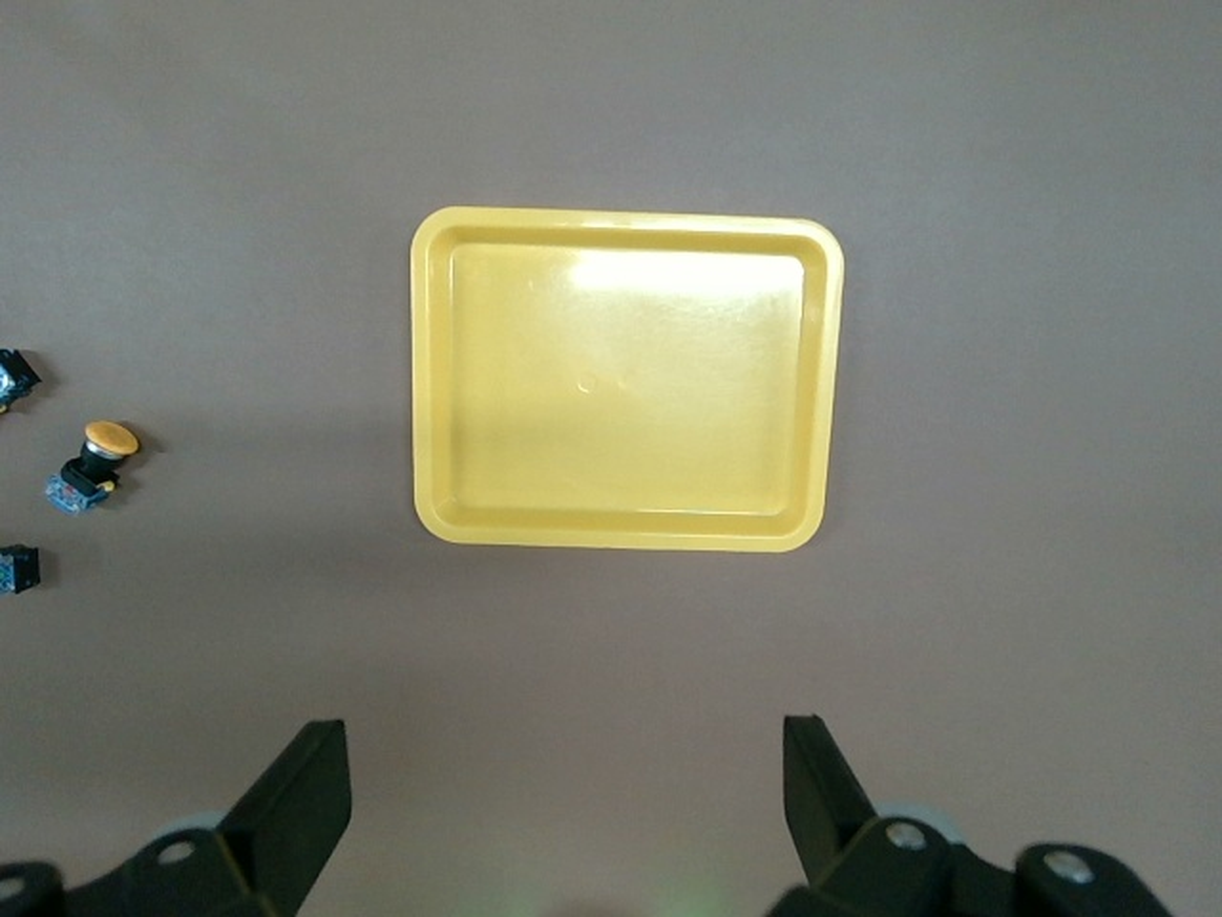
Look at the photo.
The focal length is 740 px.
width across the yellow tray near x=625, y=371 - 33.2 centimetres
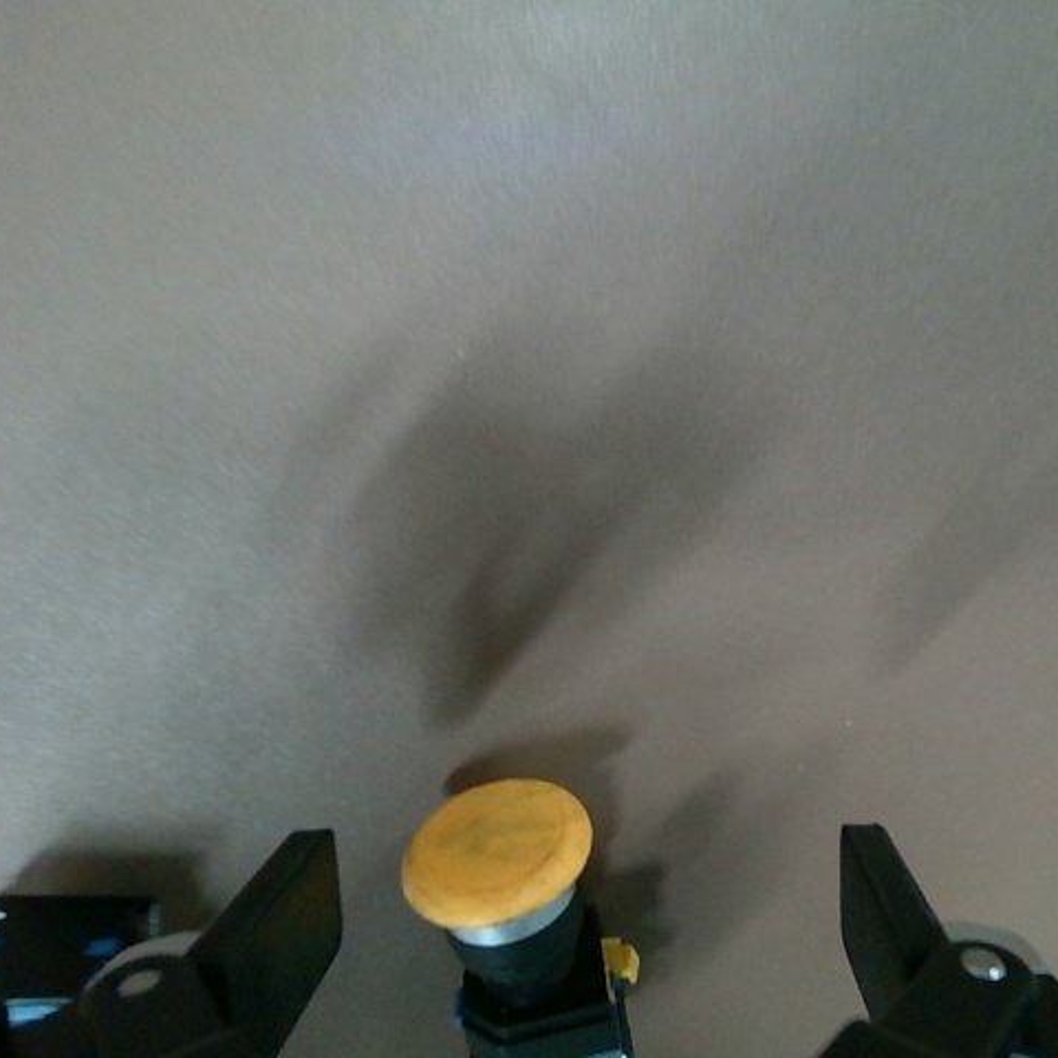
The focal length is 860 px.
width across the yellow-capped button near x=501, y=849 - 3.9 centimetres
